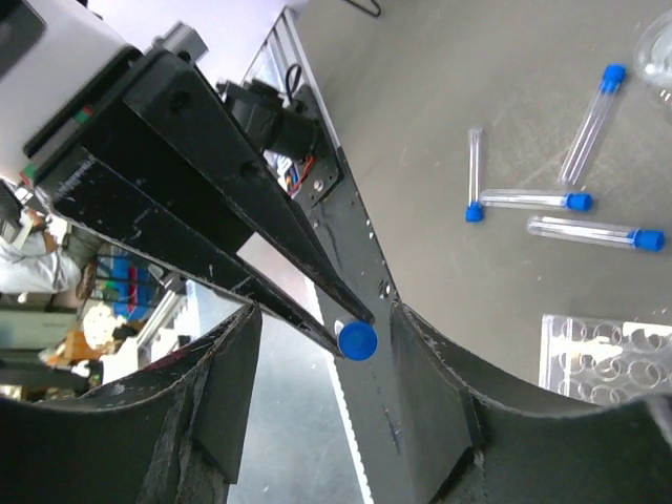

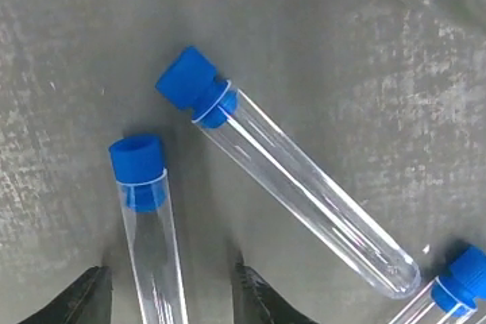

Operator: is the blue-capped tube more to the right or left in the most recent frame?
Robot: left
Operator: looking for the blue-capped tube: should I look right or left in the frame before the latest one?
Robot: right
